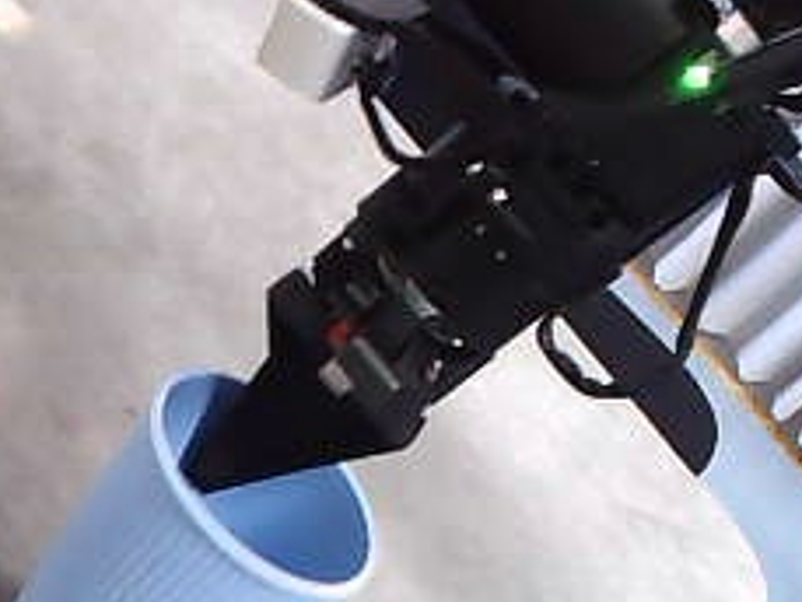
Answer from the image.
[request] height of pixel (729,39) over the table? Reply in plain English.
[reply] It's 28.2 cm up.
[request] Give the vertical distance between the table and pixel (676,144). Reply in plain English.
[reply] Its height is 25.8 cm.
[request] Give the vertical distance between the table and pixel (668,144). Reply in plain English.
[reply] It's 25.7 cm up.
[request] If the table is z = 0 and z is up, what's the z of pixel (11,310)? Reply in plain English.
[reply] It's 0.0 cm up.
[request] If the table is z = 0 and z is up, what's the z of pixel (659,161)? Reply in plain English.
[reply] It's 25.3 cm up.
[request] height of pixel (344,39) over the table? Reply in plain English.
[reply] It's 22.0 cm up.
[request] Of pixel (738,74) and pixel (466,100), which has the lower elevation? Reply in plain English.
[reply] It's pixel (466,100).
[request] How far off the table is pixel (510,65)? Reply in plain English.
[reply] It's 24.2 cm up.
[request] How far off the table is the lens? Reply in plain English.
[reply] The camera is at 35.6 cm.
